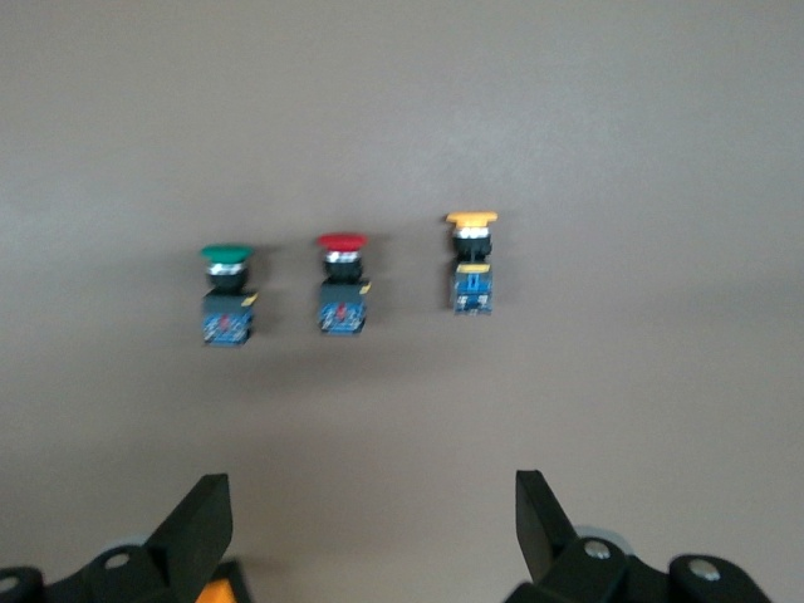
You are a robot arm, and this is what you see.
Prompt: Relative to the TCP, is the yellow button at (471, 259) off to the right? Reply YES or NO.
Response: YES

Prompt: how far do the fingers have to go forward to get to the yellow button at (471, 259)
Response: Approximately 22.6 centimeters.

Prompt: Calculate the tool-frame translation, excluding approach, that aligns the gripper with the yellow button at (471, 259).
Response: Right: 6.5 centimeters, up: 6.8 centimeters.

